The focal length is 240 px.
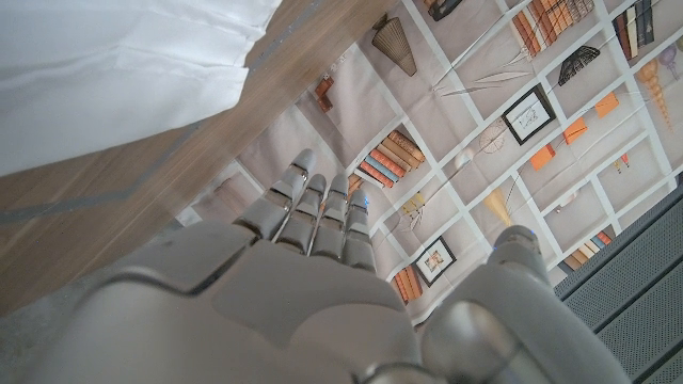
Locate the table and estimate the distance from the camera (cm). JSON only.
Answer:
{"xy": [75, 228], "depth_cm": 27.0}

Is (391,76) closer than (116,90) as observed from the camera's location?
No

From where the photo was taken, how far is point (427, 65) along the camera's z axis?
0.562 meters

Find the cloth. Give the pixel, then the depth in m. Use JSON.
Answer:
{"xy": [118, 68], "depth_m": 0.140}

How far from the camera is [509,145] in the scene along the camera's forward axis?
2.028ft

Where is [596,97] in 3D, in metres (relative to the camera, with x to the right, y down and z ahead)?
(0.643, -0.244, 0.609)

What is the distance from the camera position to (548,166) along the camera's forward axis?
2.097 ft

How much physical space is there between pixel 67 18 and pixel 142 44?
0.039m

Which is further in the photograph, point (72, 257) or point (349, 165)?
point (349, 165)

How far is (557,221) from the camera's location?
0.678 metres

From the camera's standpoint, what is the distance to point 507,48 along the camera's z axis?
568 millimetres

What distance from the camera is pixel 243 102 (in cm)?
34.1

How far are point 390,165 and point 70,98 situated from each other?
1.788 feet

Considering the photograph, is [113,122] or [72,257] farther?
[72,257]

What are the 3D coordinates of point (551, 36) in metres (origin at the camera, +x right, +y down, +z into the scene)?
(0.495, -0.364, 0.571)

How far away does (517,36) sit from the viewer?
565 millimetres

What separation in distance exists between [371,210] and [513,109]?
429mm

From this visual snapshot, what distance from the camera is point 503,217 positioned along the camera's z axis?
66.2cm

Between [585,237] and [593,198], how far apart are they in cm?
10.7
